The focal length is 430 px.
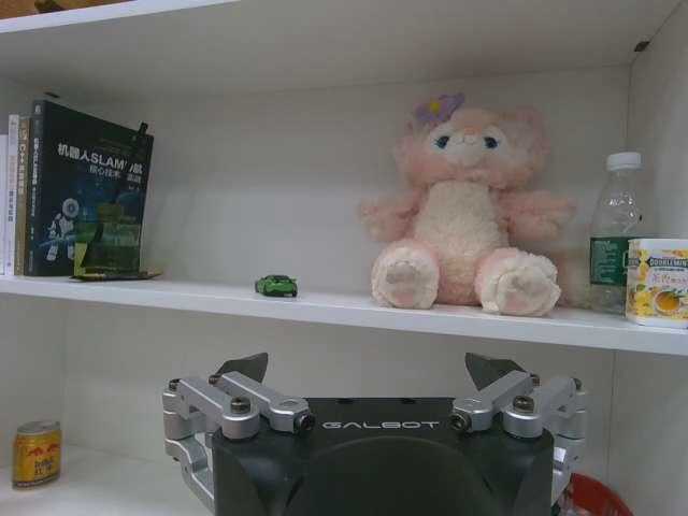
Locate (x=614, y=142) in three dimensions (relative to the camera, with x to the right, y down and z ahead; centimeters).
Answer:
(35.9, -16.1, 55.7)

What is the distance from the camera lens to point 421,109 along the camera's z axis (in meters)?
0.562

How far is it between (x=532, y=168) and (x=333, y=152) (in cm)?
29.6

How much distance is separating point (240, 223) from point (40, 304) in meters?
0.411

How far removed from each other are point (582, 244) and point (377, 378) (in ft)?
1.129

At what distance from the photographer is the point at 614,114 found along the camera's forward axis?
55.7 centimetres

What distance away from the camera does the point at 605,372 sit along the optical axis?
562 millimetres

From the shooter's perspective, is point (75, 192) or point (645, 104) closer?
point (645, 104)

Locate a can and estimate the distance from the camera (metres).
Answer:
(34, 481), 0.663 metres

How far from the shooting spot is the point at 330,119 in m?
0.668

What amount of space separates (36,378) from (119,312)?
0.190m

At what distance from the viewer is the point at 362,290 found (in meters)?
0.635

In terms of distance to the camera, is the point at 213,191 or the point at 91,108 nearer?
the point at 213,191

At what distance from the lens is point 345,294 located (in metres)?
0.576

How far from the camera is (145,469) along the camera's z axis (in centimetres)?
74.0

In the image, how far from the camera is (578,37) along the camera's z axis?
19.31 inches

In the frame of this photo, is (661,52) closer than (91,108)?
Yes

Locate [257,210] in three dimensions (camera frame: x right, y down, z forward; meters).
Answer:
(-0.145, -0.089, 0.704)

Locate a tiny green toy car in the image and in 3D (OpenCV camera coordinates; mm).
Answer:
(277, 286), at (-76, 26, 483)
